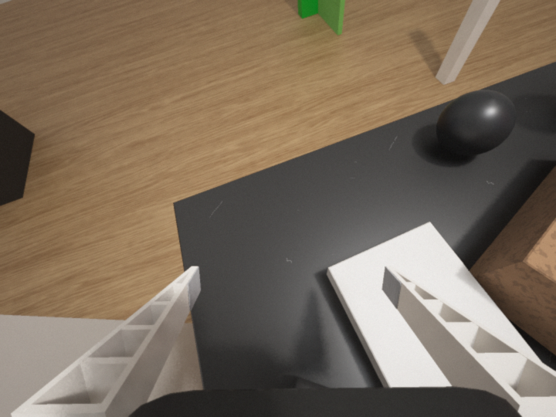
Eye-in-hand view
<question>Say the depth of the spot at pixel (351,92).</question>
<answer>Somewhere near 1492 mm.</answer>
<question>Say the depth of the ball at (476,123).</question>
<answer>Somewhere near 200 mm.</answer>
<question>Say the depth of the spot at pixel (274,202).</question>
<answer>Somewhere near 245 mm.</answer>
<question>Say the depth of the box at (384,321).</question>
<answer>Somewhere near 164 mm.</answer>
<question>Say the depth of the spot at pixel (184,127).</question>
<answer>Somewhere near 1547 mm.</answer>
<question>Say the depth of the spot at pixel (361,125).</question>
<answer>Somewhere near 1366 mm.</answer>
